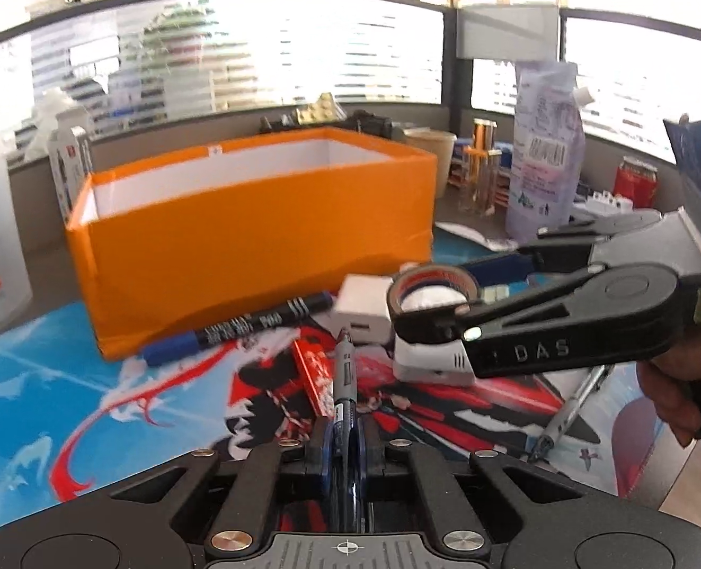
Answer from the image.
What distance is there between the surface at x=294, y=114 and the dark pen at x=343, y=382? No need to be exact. Roughly 22 inches.
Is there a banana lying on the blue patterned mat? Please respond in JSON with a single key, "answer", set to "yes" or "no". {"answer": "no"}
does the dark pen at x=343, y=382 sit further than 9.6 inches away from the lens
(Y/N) N.
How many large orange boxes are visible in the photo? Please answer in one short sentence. There is one large orange box.
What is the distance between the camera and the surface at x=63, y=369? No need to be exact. 9 inches.
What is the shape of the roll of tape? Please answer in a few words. A circular ring
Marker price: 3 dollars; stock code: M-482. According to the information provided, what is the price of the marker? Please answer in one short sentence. The price of the marker is 3 dollars.
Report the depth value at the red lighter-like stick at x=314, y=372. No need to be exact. I'd estimate 9 inches.
